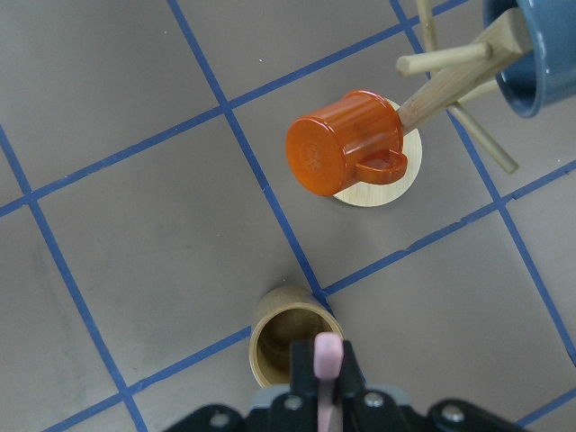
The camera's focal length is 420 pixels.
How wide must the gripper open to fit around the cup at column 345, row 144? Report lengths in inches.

about 3.6 inches

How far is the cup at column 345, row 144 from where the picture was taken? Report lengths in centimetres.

about 30.4 centimetres

